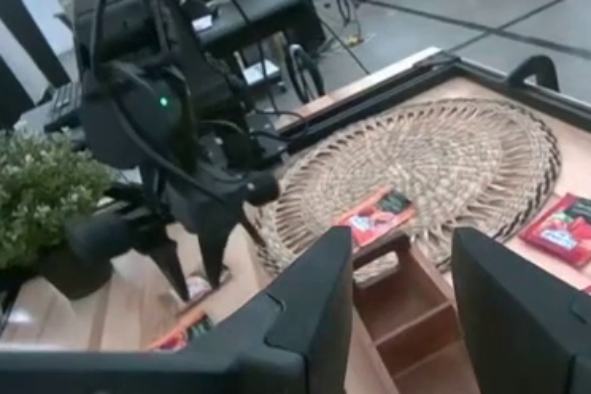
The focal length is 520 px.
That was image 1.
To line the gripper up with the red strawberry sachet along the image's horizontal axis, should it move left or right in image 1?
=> right
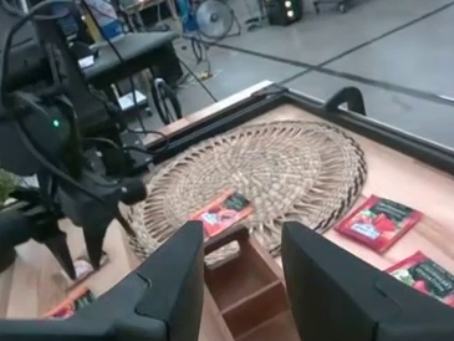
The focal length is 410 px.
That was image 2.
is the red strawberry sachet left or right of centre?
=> right
